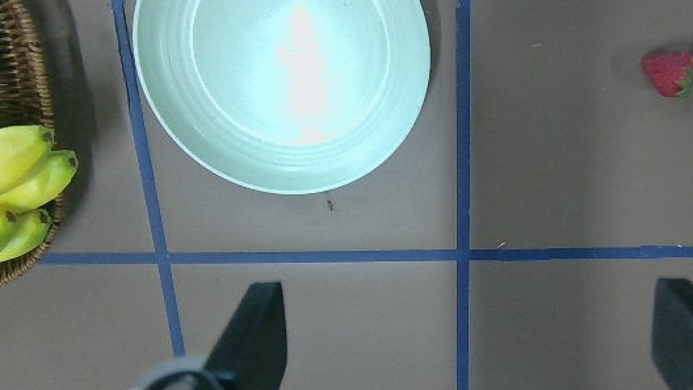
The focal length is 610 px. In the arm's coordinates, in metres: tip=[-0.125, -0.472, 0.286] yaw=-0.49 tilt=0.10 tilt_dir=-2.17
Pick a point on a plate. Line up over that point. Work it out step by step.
Plate: at (284, 51)
Where the gripper would land: (453, 73)
Error right in the picture ≈ -0.116 m
Error up in the picture ≈ 0.018 m
Picture right, in the arm's axes = (cos(yaw), sin(yaw)) = (cos(-0.49), sin(-0.49)) = (0.882, -0.471)
Picture up, in the arm's axes = (-sin(yaw), cos(yaw)) = (0.471, 0.882)
Move = error right × picture right + error up × picture up = -0.116 × (0.882, -0.471) + 0.018 × (0.471, 0.882) = (-0.094, 0.071) m
New position = tip + move = (-0.125, -0.472) + (-0.094, 0.071) = (-0.219, -0.401) m
Length of the move = √((-0.094)² + 0.071²) = 0.118 m
Already lined up (within 0.02 m)? 0.118 ≥ 0.02, so no
